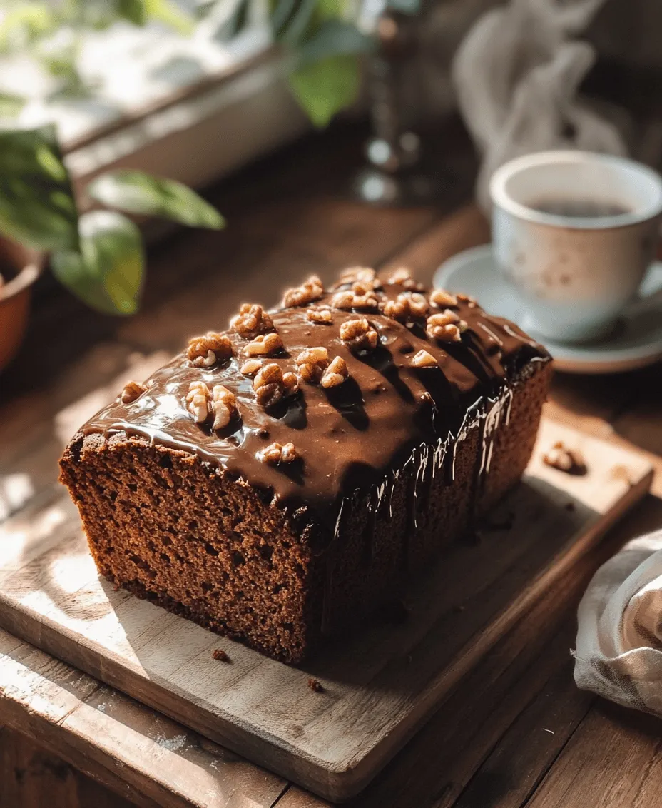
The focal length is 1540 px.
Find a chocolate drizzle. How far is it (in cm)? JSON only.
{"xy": [344, 414], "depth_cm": 61.5}
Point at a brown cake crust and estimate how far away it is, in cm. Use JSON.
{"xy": [335, 476], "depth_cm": 59.5}
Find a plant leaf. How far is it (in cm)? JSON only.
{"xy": [153, 198], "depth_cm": 80.4}
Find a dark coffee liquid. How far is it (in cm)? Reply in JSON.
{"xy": [580, 208], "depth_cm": 80.9}
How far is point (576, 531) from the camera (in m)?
0.687
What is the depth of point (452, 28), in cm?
106.8
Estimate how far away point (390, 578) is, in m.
0.651
